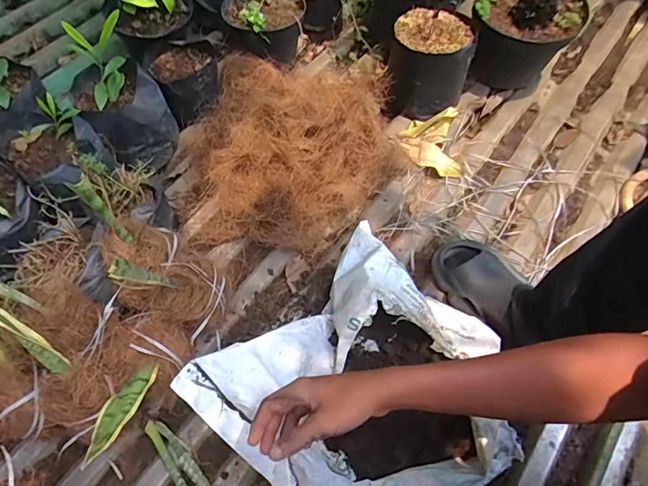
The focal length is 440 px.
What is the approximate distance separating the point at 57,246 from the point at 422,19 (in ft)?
2.458

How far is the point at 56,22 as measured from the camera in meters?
0.973

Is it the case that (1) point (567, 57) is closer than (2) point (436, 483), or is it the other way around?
(2) point (436, 483)

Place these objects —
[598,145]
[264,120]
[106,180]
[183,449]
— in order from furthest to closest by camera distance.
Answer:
1. [598,145]
2. [264,120]
3. [106,180]
4. [183,449]

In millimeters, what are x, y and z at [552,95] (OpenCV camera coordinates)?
(492, -319, 1005)

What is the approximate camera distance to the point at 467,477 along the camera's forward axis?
54.0 cm

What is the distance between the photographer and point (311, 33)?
3.272 ft

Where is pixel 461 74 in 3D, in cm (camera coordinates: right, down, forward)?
(25.5, -31.5, 85.7)

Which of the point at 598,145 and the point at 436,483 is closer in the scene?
the point at 436,483

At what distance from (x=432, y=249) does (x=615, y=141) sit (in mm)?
477

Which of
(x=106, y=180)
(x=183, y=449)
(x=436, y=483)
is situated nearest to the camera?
(x=436, y=483)

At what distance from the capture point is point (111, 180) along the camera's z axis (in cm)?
66.4

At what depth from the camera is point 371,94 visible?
34.69 inches

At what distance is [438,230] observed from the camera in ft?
2.602

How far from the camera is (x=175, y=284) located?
1.915 ft

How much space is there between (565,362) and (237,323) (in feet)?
1.455

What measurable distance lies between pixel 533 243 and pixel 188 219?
614 millimetres

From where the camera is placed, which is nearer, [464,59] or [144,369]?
[144,369]

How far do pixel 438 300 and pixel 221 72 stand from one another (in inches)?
23.56

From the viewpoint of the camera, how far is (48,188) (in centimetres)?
63.9

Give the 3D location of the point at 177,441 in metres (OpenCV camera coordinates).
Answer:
(-0.205, 0.278, 0.592)

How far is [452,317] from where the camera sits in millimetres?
691

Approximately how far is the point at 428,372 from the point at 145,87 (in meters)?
0.667
